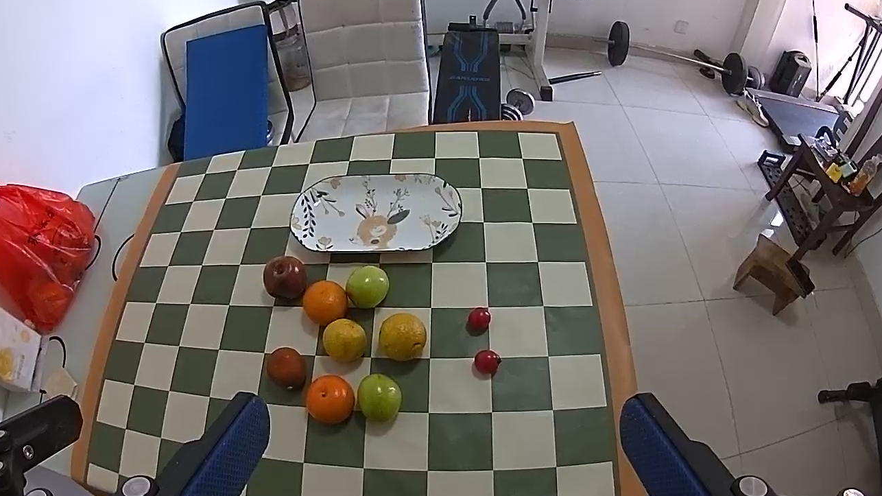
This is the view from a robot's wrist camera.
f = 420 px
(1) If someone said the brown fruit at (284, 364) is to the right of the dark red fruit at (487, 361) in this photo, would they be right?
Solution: no
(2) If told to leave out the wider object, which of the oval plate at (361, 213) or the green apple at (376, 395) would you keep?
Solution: the green apple
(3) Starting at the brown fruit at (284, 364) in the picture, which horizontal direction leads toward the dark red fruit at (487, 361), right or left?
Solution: right
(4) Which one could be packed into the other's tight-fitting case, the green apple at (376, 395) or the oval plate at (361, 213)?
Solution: the green apple
